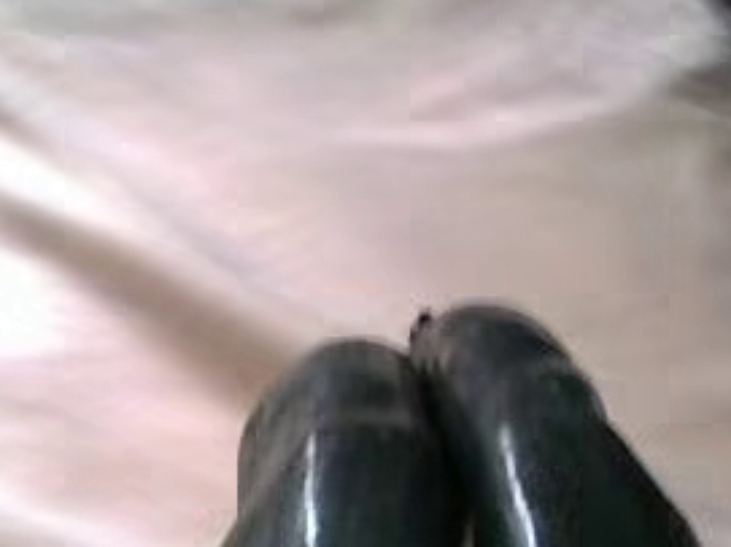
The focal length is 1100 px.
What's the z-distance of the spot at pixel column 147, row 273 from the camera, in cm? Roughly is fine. 32
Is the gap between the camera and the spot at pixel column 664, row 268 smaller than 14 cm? No.
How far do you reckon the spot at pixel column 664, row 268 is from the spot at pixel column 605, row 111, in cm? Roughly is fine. 8
